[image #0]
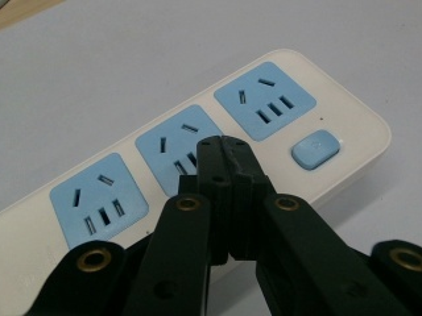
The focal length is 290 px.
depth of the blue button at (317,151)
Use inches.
4.4 inches
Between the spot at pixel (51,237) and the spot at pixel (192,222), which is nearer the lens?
the spot at pixel (192,222)
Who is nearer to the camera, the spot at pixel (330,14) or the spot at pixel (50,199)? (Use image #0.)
the spot at pixel (50,199)
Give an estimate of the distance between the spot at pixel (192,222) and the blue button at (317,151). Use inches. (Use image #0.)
2.7 inches
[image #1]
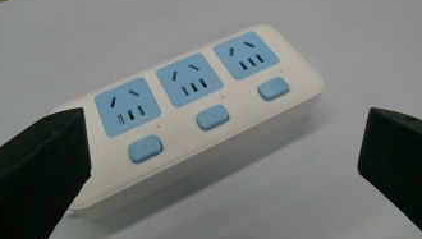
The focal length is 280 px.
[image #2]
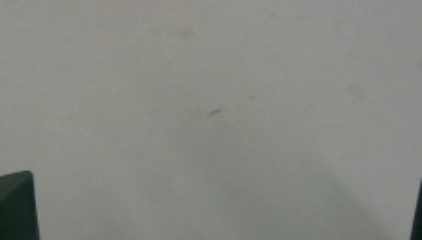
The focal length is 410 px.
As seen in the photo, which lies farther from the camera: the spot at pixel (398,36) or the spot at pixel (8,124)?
the spot at pixel (398,36)
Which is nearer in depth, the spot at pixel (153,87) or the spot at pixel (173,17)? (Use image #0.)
the spot at pixel (153,87)
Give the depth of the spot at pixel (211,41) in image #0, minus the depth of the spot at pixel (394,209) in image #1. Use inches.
1.3 inches
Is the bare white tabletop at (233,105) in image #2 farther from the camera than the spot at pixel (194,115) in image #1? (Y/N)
Y
